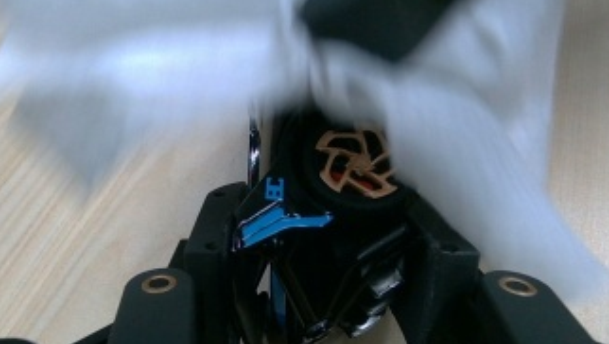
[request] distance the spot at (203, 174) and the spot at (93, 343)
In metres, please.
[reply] 0.10
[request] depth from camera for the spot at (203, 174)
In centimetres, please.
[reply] 15
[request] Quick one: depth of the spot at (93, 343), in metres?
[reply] 0.06
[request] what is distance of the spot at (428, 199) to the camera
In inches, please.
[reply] 3
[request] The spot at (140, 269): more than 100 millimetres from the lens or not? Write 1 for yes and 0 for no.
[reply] 1
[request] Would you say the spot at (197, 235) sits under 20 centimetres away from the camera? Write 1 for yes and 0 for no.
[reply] 1
